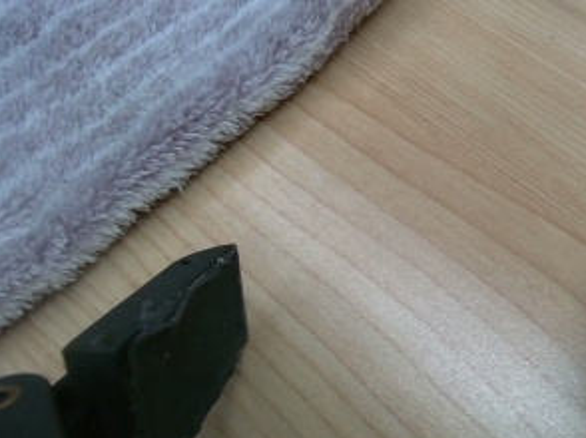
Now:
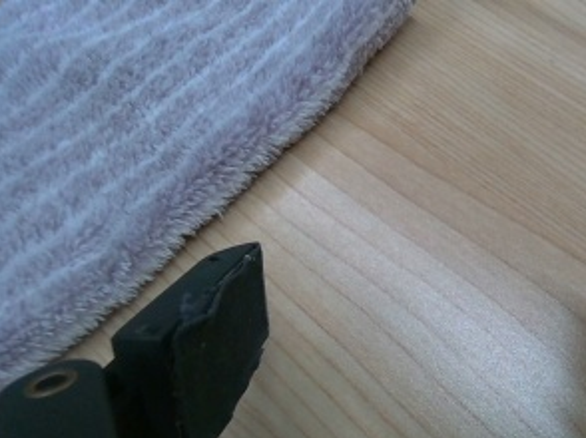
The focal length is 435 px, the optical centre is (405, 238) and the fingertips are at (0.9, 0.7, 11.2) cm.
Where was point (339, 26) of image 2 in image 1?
out of view
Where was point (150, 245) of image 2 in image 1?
[92, 220]
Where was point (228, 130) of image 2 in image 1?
[191, 91]
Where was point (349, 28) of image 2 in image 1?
out of view
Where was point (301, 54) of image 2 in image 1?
[279, 12]
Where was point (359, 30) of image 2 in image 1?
out of view
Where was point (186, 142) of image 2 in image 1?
[141, 103]
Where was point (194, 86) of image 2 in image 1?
[154, 45]
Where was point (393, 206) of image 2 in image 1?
[380, 183]
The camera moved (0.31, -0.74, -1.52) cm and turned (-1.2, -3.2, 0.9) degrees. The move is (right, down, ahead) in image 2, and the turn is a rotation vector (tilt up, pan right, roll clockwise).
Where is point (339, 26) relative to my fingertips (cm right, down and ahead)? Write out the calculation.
Match in image 1: out of view, so can't triangulate
Depth ~ 13.9 cm
Right of the camera = (x - centre x) * depth / focal length = (339 - 405) * 13.9 / 435 = -2.1 cm
Down from the camera = (y - centre y) * depth / focal length = (26 - 238) * 13.9 / 435 = -6.8 cm
From the fingertips = (right, down, depth) - fingertips = (-2.1, -6.8, 13.9) - (0.9, 0.7, 11.2) = (-3.0, -7.5, 2.7) cm
Between the fingers? no
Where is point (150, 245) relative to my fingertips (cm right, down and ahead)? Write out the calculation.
Match in image 1: (92, 220)
Lens distortion: small
Corrected for the turn = (92, 220) rotated by (1.2, 3.2, -0.9) degrees = (127, 216)
Parallax in y = 216 - 245 = -29 px
Pixels from centre = 216 - 238 = -22 px
Depth = (focal length * move down - pixels from centre * move ahead) / parallax = (435 * (-0.74) - (-22) * (-1.52)) / (-29) = (-321.9 - 33.44) / (-29) = -355.34 / (-29) = 12.3 cm
Right of the camera = (x - centre x) * depth / focal length = (150 - 405) * 12.3 / 435 = -7.2 cm
Down from the camera = (y - centre y) * depth / focal length = (245 - 238) * 12.3 / 435 = 0.2 cm
From the fingertips = (right, down, depth) - fingertips = (-7.2, 0.2, 12.3) - (0.9, 0.7, 11.2) = (-8.1, -0.5, 1.1) cm
Between the fingers? no
